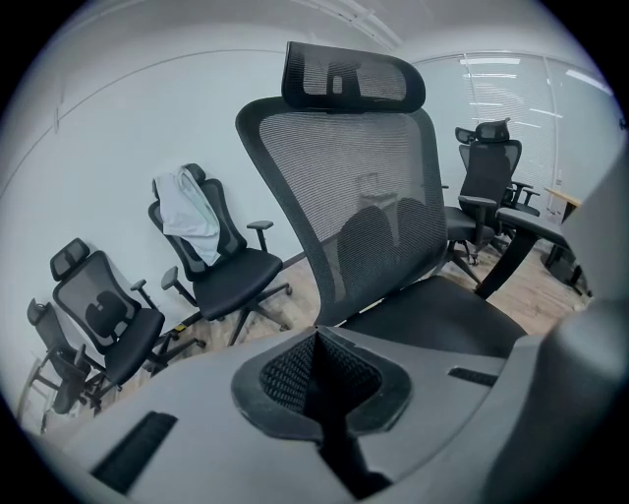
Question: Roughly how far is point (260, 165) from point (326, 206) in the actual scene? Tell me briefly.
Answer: Close to 13.8 cm.

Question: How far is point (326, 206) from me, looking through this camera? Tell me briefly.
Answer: 27.2 cm.

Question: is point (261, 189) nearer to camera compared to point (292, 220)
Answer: no

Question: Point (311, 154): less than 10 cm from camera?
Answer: no

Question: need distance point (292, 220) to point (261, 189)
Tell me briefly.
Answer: Around 105.3 cm.

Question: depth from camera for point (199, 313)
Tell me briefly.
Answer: Looks like 108.6 cm.

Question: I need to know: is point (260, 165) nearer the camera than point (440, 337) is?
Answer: yes

